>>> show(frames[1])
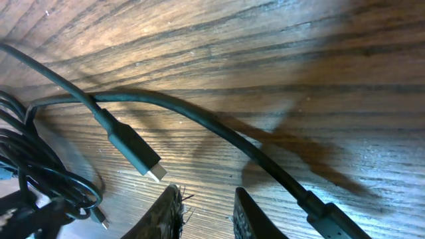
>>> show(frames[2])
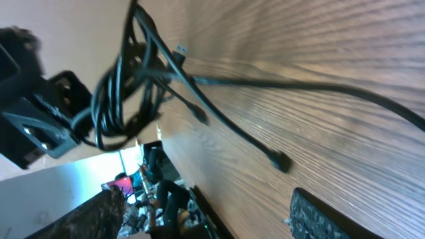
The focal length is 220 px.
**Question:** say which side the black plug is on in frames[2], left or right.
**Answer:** right

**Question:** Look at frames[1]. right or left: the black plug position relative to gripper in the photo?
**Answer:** left

